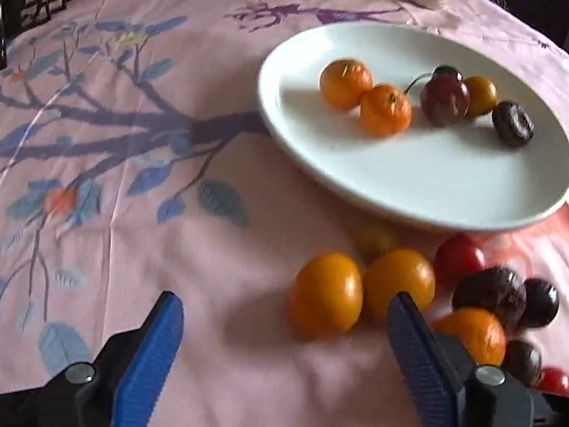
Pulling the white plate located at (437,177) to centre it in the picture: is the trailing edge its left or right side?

Right

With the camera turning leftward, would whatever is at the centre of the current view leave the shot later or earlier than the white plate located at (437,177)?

Later

